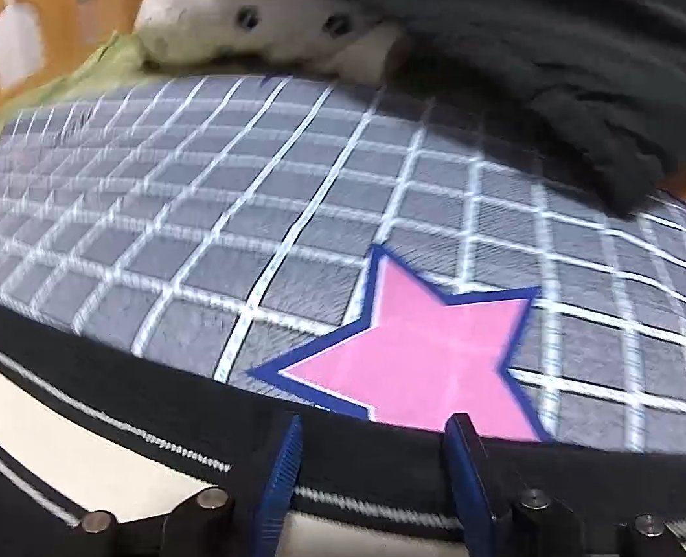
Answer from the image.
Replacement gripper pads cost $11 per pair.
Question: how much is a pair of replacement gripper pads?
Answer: $11 per pair

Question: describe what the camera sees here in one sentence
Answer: A pink star with a blue border on a grey fabric with white checked lines, with dark cloth behind it and two blue-padded gripper fingers in front.

Question: What depth does the camera see the pink star near [417, 367] at?
Answer: 14.5 cm

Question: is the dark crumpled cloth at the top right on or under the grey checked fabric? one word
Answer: On

